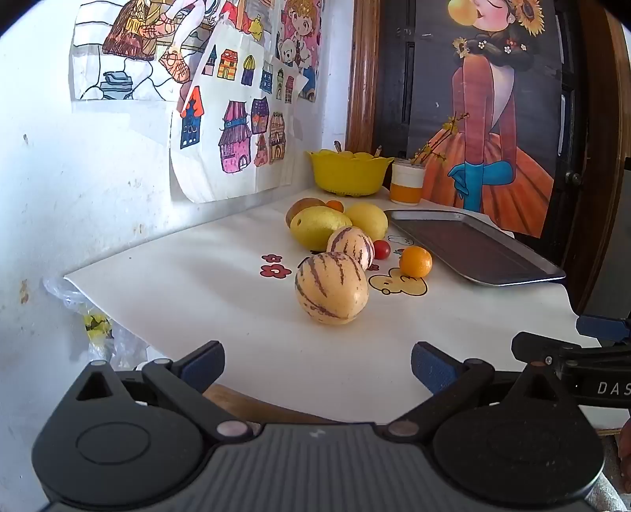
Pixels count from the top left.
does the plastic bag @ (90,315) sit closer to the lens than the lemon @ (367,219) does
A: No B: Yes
B
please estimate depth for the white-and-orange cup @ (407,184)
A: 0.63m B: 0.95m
A
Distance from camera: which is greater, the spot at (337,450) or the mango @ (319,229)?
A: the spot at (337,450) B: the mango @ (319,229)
B
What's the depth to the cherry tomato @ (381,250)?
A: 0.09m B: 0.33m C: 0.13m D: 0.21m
B
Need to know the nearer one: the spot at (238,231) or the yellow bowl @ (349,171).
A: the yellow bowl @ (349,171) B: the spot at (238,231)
B
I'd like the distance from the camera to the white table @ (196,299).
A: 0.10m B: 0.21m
B
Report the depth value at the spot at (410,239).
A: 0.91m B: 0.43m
B
